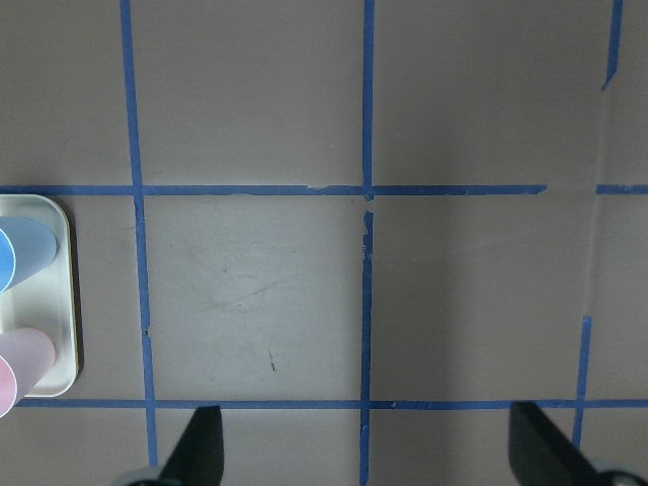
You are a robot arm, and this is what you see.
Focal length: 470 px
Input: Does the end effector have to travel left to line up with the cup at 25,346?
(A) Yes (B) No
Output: A
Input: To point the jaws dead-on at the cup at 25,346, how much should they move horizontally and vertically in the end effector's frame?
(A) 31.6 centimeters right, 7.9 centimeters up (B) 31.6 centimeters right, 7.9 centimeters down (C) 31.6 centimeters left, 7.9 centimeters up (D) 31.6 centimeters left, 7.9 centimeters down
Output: D
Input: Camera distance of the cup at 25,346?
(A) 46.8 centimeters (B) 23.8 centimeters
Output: A
